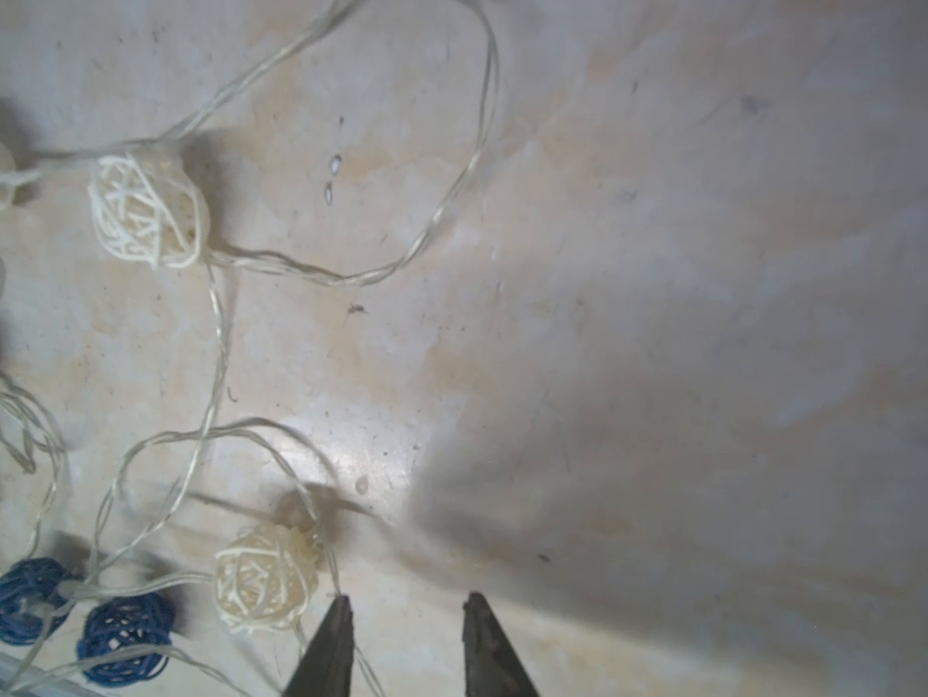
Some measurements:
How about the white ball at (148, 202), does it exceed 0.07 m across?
No
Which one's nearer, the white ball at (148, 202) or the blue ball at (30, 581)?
The white ball
